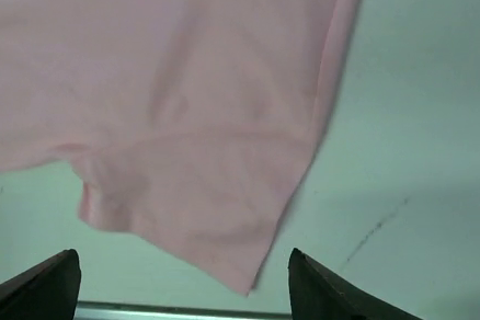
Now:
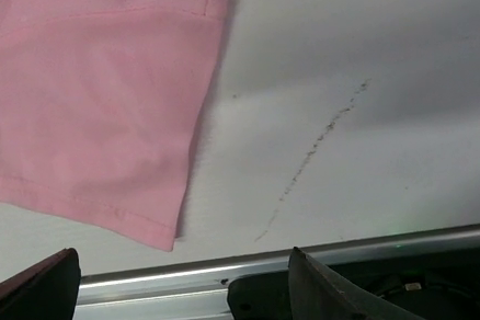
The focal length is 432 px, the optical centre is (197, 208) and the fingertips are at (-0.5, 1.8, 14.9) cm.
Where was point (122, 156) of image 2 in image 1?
[230, 217]
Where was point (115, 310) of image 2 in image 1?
out of view
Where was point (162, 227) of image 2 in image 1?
[243, 276]
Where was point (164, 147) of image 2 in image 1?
[261, 217]
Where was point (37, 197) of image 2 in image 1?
[160, 236]
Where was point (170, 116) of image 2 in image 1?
[269, 197]
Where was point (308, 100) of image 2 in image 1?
[366, 202]
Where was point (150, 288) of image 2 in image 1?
out of view
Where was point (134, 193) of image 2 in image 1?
[230, 246]
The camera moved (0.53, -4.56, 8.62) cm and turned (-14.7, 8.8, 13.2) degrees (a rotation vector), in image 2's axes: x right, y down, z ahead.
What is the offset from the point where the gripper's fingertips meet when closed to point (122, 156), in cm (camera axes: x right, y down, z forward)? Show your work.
Same point in image 1: (230, 217)
Lens distortion: small
With the camera's turn undone = (230, 217) rotated by (14.7, -8.8, -13.2) degrees = (152, 105)
Shift in y = 105 - 156 = -51 px
Pixels from centre = 105 - 208 = -103 px
Depth = (focal length * move down - pixels from centre * move ahead) / shift = (432 * (-4.56) - (-103) * 8.62) / (-51) = (-1969.92 - (-887.86)) / (-51) = -1082.06 / (-51) = 21.2 cm
Right of the camera = (x - centre x) * depth / focal length = (122 - 197) * 21.2 / 432 = -3.7 cm
Down from the camera = (y - centre y) * depth / focal length = (156 - 208) * 21.2 / 432 = -2.6 cm
From the fingertips = (right, down, depth) - fingertips = (-3.7, -2.6, 21.2) - (-0.5, 1.8, 14.9) = (-3.2, -4.4, 6.3) cm
Would the fingertips close on that exact spot? no
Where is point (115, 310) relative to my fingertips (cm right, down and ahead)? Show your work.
Same point in image 1: out of view, so can't triangulate
Depth by eye: about 29.1 cm
Right of the camera = (x - centre x) * depth / focal length = (115 - 197) * 29.1 / 432 = -5.5 cm
Down from the camera = (y - centre y) * depth / focal length = (310 - 208) * 29.1 / 432 = 6.9 cm
From the fingertips = (right, down, depth) - fingertips = (-5.5, 6.9, 29.1) - (-0.5, 1.8, 14.9) = (-5.0, 5.1, 14.2) cm
Would the fingertips close on that exact spot? no
